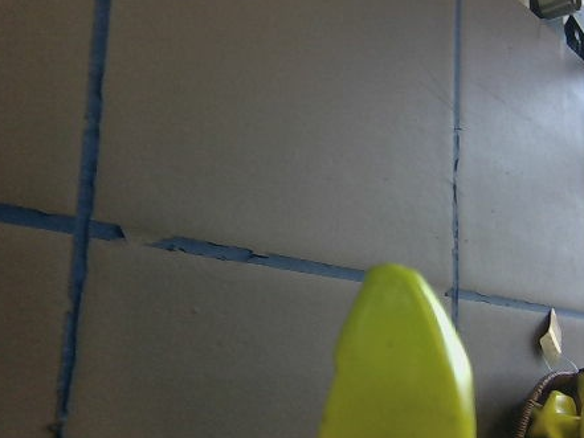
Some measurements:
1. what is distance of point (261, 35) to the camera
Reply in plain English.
Depth: 0.474 m.
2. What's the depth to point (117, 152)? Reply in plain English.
Depth: 0.385 m.
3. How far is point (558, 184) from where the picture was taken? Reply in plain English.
Maybe 0.837 m.
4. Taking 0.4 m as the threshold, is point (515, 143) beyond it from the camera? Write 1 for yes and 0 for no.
1
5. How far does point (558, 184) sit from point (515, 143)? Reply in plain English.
They're about 0.131 m apart.
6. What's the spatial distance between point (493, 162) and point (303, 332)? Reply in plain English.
Around 0.361 m, point to point.
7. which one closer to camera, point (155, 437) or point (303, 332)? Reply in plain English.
Going with point (155, 437).
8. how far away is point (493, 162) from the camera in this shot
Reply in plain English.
Close to 0.711 m.
